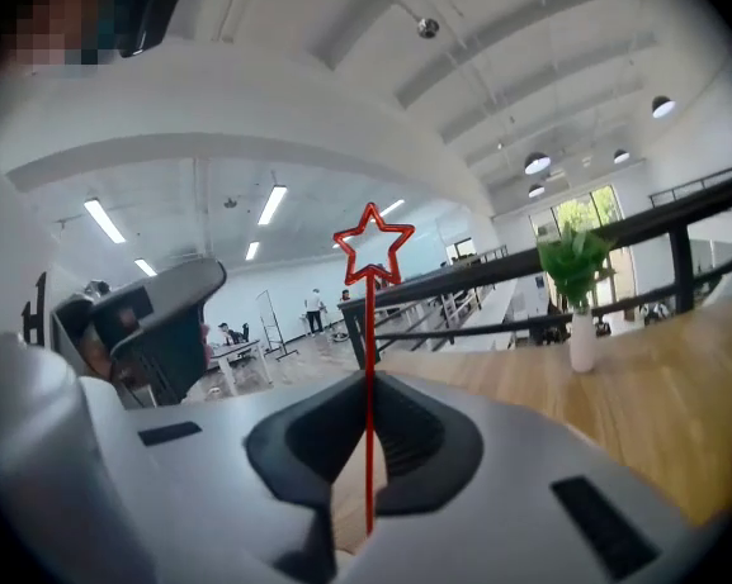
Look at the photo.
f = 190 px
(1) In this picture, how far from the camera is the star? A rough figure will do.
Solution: 5.7 metres
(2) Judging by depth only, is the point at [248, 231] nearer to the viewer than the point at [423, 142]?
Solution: No
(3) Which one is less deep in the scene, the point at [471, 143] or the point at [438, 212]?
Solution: The point at [471, 143]
